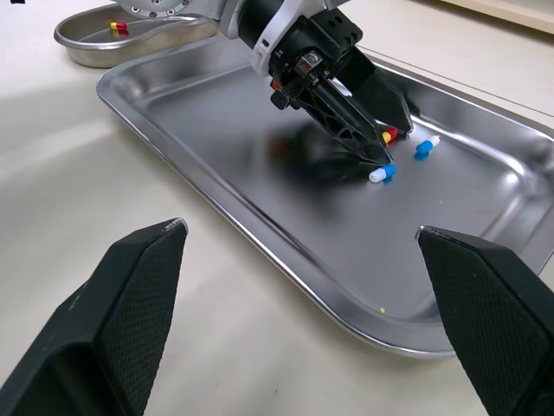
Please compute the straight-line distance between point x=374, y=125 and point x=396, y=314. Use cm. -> 11.9 cm.
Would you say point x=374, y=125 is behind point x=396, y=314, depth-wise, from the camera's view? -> Yes.
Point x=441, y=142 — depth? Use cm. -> 25.0 cm.
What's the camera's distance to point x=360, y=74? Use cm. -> 24.8 cm.
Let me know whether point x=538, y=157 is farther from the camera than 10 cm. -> Yes.
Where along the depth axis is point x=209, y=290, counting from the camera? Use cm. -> 16.2 cm.
